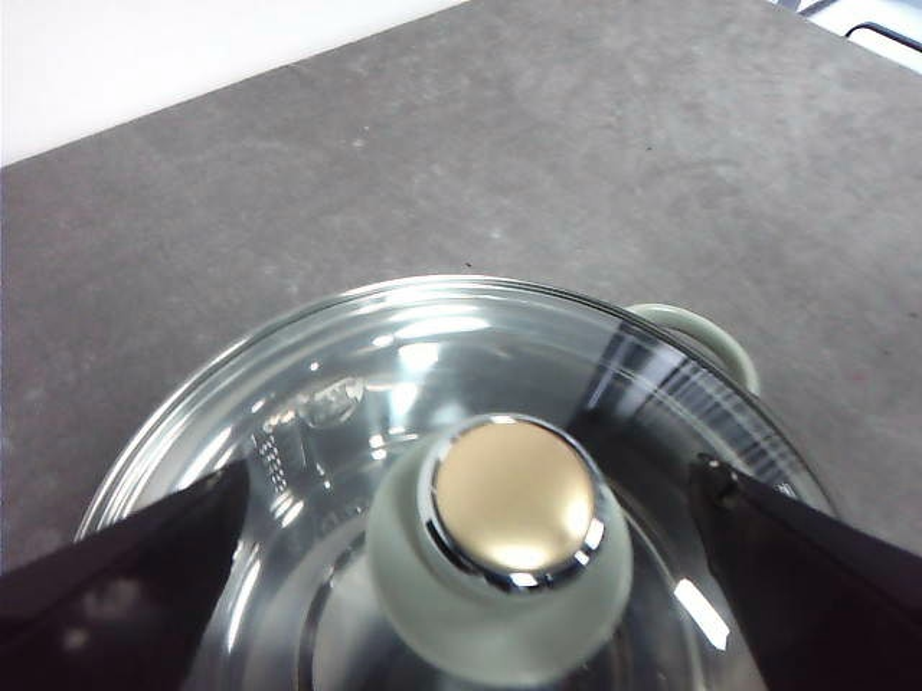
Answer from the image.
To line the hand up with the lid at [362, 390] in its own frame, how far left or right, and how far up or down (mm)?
It's 44mm left and 38mm down in the gripper's frame.
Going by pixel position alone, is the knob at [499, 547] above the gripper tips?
No.
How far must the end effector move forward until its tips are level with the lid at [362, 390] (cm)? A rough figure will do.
That'd be 13cm.
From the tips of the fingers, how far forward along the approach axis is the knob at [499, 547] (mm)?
Roughly 12mm ahead of the tips.
